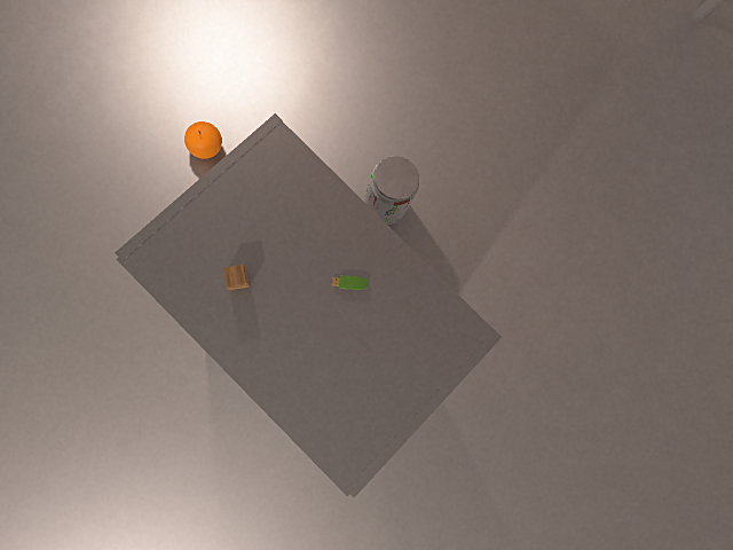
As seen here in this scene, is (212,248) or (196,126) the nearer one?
(212,248)

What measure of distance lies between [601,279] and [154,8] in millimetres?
1001

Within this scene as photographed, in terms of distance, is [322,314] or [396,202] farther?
[396,202]

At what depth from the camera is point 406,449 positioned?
3.200 feet

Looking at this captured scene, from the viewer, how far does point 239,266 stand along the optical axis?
0.53 meters

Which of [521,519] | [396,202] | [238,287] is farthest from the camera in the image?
[521,519]

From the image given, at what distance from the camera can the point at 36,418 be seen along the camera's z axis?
0.93m

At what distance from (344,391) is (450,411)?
1.640 ft

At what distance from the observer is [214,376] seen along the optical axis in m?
0.96

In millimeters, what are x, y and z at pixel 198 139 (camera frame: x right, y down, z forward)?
(-293, -237, 973)

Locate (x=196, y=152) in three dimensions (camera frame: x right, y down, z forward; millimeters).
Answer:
(-301, -216, 985)

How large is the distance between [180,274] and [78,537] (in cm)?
62.3

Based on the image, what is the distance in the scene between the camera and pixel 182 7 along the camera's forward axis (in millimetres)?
1074

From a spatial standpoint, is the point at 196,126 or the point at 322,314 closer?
the point at 322,314

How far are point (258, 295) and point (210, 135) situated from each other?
0.53 metres

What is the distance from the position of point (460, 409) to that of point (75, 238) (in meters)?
0.75

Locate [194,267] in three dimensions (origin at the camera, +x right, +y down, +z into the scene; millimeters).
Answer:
(-170, -7, 549)

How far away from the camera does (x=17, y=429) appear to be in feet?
3.02

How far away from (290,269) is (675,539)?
900 millimetres

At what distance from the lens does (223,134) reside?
3.411 ft

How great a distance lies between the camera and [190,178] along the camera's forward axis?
3.345ft

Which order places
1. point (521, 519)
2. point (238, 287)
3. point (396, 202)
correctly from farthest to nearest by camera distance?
1. point (521, 519)
2. point (396, 202)
3. point (238, 287)

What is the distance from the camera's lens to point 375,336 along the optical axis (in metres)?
0.56
